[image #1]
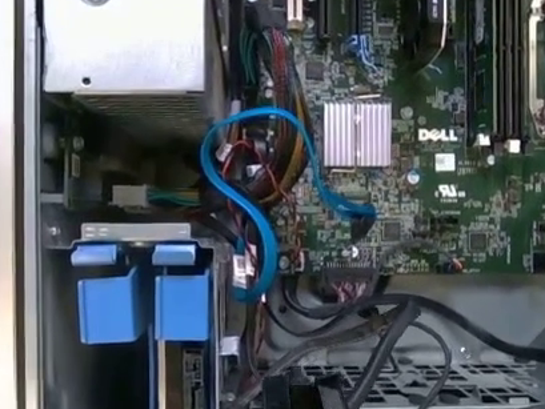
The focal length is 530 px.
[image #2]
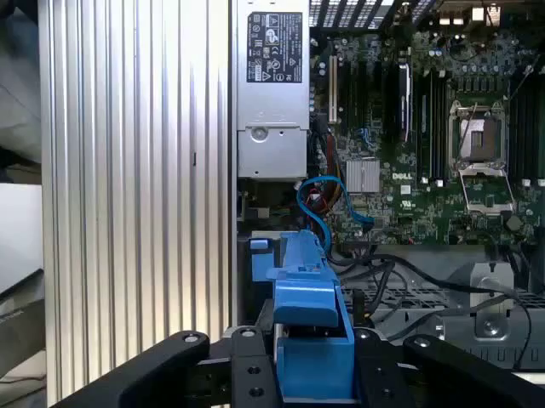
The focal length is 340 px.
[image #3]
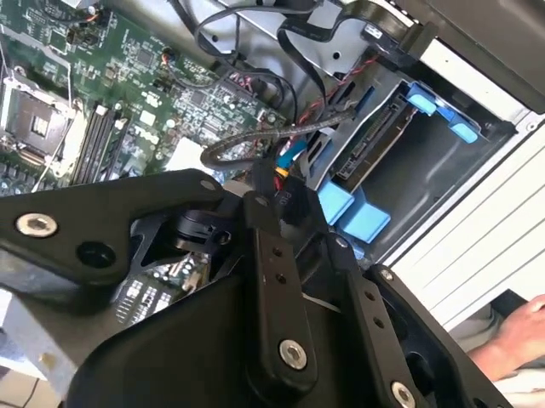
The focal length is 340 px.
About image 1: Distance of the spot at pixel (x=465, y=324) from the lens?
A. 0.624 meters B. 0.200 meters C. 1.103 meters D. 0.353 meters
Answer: D
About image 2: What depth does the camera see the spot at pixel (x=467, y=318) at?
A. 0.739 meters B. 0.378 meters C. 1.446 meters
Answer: B
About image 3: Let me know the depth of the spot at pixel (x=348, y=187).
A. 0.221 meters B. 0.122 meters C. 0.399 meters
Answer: A
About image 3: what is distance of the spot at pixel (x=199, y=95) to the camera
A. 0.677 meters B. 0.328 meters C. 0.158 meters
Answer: B
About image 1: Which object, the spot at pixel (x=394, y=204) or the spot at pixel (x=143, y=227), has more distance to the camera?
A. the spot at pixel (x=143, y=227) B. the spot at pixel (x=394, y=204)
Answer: B
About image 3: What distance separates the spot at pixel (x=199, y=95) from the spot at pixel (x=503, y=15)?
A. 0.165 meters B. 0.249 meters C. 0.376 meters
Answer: B
